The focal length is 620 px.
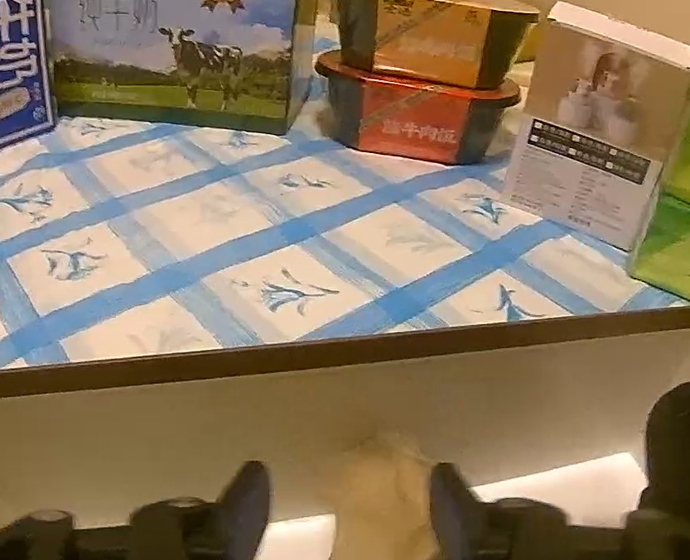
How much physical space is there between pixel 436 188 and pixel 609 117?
0.569 feet

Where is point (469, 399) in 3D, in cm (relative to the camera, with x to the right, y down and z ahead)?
(5.2, 5.0, 25.3)

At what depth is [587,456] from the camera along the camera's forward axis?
319mm

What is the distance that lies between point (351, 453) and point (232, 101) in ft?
1.501

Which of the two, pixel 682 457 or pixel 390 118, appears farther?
pixel 390 118

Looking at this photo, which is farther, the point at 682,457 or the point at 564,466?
the point at 564,466

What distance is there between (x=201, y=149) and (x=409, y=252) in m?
0.246

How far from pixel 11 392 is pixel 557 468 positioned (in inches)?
10.77

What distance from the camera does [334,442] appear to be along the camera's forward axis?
0.246 meters

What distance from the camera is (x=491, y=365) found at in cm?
24.3

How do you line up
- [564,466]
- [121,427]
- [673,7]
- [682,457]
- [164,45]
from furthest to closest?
[673,7]
[164,45]
[564,466]
[121,427]
[682,457]

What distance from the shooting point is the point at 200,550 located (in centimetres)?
8.7

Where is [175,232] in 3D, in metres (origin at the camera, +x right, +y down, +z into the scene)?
(-0.132, -0.038, 0.468)

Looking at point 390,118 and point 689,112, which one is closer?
point 689,112

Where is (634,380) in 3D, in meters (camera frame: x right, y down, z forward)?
(0.144, 0.049, 0.281)

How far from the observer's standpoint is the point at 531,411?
272mm

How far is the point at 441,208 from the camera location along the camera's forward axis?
21.18 inches

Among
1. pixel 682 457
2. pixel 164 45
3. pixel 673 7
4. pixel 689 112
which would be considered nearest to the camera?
pixel 682 457

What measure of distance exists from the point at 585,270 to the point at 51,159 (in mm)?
500

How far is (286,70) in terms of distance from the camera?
0.589 meters

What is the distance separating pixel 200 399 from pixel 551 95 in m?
0.412

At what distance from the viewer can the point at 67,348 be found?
35.7cm

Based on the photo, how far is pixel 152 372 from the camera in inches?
7.95
